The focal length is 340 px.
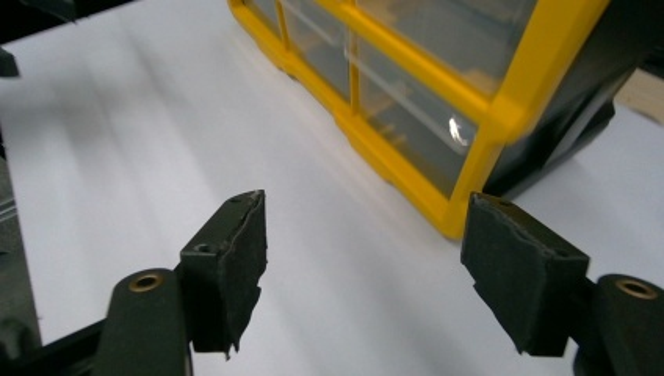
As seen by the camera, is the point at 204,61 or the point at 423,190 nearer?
the point at 423,190

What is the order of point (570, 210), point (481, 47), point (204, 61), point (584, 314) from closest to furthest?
point (584, 314)
point (481, 47)
point (570, 210)
point (204, 61)

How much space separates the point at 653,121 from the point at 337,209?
0.293 meters

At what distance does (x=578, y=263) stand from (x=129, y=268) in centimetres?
28.6

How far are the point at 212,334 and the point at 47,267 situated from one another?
0.279 m

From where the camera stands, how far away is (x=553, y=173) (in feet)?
0.912

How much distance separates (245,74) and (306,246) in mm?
228

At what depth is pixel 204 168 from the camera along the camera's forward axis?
31.1 cm

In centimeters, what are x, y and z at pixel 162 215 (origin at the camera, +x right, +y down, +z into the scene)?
(-14.3, 2.3, 28.6)

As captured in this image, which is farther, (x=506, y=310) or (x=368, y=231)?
(x=368, y=231)

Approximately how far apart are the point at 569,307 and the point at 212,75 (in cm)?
40.0

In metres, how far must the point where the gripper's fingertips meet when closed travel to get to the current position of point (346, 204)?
0.165

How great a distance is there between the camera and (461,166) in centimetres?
20.9

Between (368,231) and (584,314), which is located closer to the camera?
(584,314)

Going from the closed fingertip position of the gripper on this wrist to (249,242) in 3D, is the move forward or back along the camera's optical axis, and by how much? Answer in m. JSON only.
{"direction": "back", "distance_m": 0.027}

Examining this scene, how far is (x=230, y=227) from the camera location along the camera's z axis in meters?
0.079

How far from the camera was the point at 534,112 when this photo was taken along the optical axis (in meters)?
0.138

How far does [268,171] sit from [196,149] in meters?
0.080

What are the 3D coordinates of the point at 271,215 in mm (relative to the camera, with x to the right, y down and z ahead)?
(-49, 22, 277)

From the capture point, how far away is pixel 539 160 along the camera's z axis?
0.228 m

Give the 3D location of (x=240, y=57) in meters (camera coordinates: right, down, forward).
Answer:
(-0.109, -0.156, 0.405)

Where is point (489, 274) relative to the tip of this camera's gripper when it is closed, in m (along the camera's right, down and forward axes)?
(0.032, 0.016, -0.024)

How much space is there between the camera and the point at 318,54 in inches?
12.06

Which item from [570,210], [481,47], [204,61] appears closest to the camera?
[481,47]

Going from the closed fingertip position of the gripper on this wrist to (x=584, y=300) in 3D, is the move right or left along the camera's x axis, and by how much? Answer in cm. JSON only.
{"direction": "right", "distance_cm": 4.2}

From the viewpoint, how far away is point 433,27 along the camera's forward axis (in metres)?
0.170

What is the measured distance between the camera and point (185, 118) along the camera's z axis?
0.352 metres
